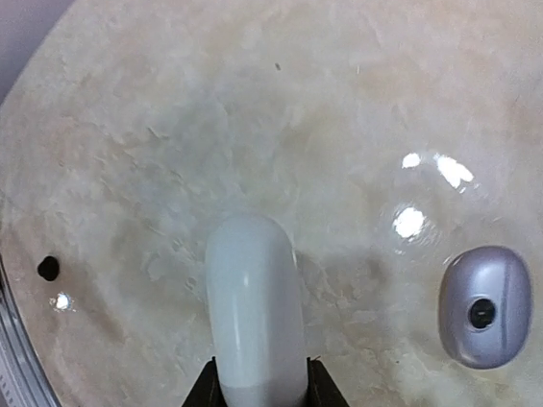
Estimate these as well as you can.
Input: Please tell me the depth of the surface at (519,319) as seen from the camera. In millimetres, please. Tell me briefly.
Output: Close to 120 mm.
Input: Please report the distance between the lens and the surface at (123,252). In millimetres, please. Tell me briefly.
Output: Estimated at 231 mm.
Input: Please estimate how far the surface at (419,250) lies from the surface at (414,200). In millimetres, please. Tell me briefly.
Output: Approximately 28 mm.
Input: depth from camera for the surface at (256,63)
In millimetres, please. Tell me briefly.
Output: Approximately 219 mm.
